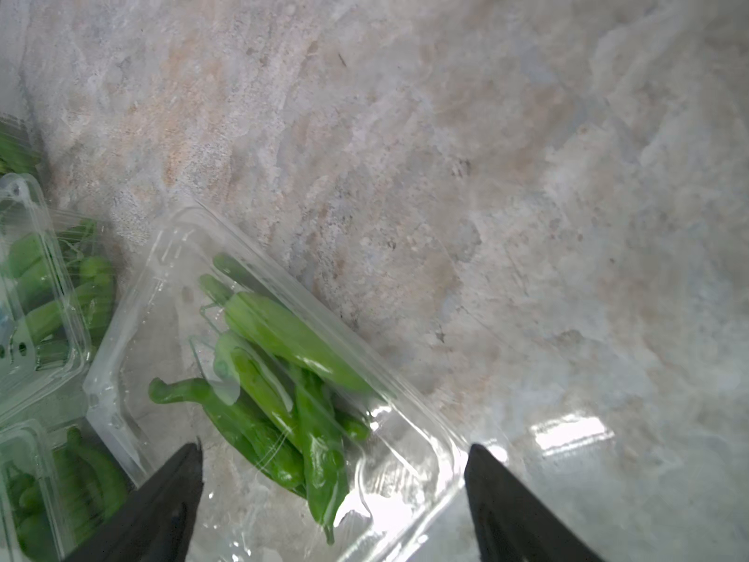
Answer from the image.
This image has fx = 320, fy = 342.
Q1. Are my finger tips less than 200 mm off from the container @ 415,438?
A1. yep

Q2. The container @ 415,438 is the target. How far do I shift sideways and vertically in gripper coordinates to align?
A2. 43 mm right, 68 mm down

